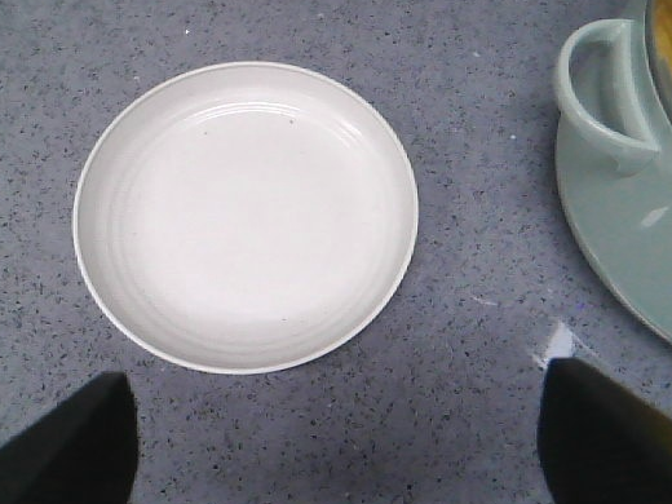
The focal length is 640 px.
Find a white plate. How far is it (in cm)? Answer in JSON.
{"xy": [246, 208], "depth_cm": 38.5}
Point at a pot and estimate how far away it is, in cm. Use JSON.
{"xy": [663, 222], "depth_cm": 29.2}
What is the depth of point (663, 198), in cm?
28.5
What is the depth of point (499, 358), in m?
0.36
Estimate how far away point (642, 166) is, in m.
0.29
